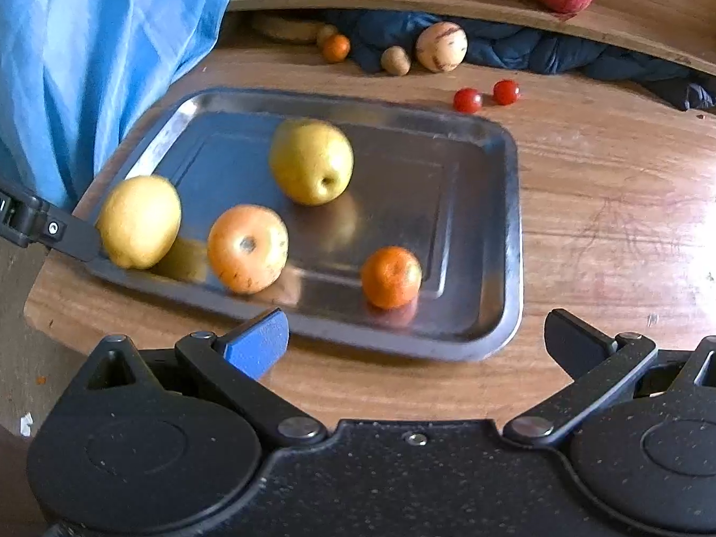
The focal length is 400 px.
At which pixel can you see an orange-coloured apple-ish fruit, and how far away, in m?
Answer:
(x=247, y=249), 0.199m
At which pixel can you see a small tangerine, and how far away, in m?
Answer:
(x=391, y=277), 0.206m
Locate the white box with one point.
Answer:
I'd need a view that shows the white box, and this one doesn't.
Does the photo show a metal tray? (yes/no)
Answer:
Yes.
